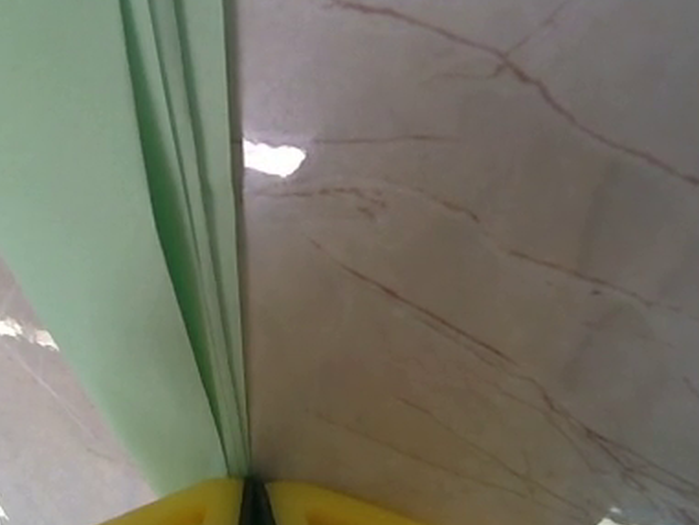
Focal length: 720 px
Is point <6, 364> further back in the scene than point <687, 140>?
yep

Is point <43, 300> further back in the scene than point <318, 85>?
yep

Work out how far the folded green paper seen at <39, 76> is from point <681, 509>. Use a full sentence.
Measured point to point, the folded green paper seen at <39, 76> and point <681, 509> are 76 millimeters apart.

At what distance from the camera does the folded green paper seen at <39, 76> appear? Use a full sentence.
Seen from the camera, the folded green paper seen at <39, 76> lies at a depth of 68 millimeters.

